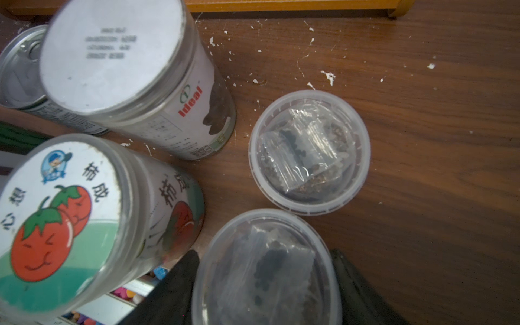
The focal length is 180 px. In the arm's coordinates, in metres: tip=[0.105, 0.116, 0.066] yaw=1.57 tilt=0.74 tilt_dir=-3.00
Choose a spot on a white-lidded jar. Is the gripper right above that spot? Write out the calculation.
White-lidded jar: pixel (103, 211)
Going straight down, the gripper lands at: (271, 243)
Offset right in the image ≈ -0.074 m
Offset up in the image ≈ 0.023 m
Image right, in the arm's axes = (cos(yaw), sin(yaw)) = (cos(1.57), sin(1.57)) = (0.001, 1.000)
Image up, in the arm's axes = (-sin(yaw), cos(yaw)) = (-1.000, 0.001)
Move = offset right · image right + offset up · image up = -0.074 · (0.001, 1.000) + 0.023 · (-1.000, 0.001) = (-0.023, -0.074) m
Target = tip + move = (0.105, 0.116) + (-0.023, -0.074) = (0.082, 0.042) m
Length of the move = √((-0.023)² + (-0.074)²) = 0.077 m
Lined up (within 0.02 m)? 0.077 ≥ 0.02, so no
